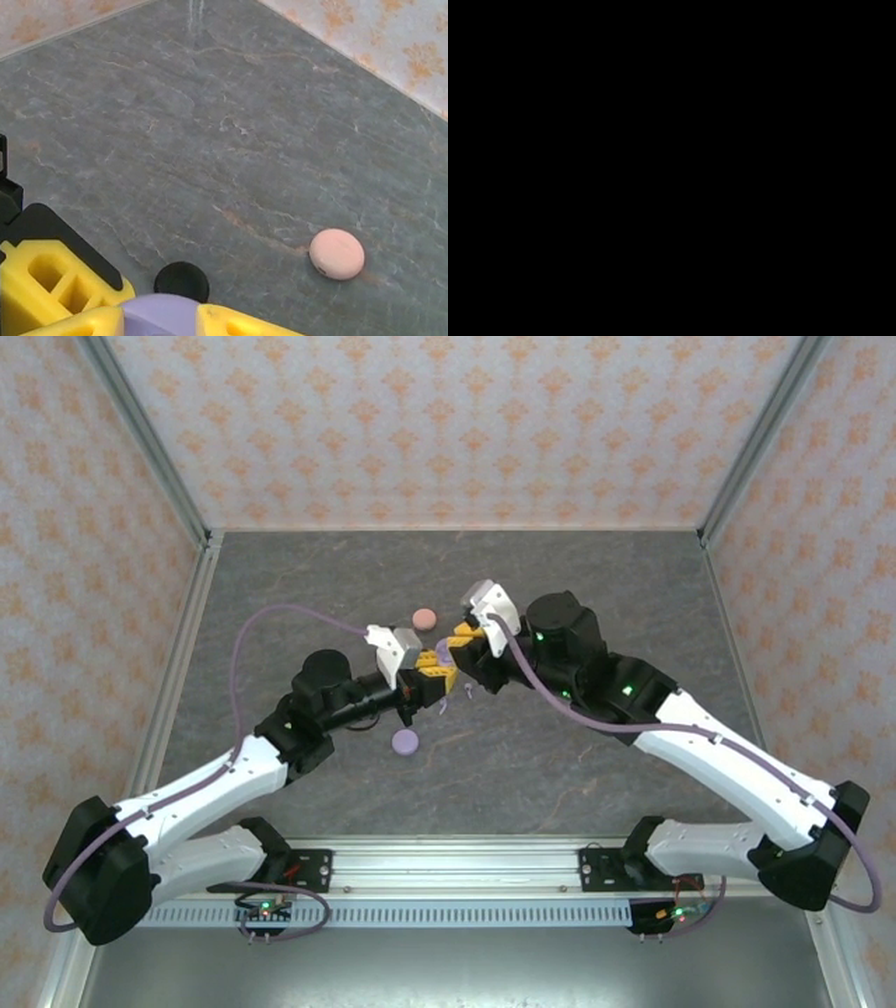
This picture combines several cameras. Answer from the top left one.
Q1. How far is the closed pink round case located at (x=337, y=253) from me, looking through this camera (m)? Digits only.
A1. 0.447

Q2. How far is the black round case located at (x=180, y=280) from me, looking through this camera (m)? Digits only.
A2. 0.428

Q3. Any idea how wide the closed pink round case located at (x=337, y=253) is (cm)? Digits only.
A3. 5.0

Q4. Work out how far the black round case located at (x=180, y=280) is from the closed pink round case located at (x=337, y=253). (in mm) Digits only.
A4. 149

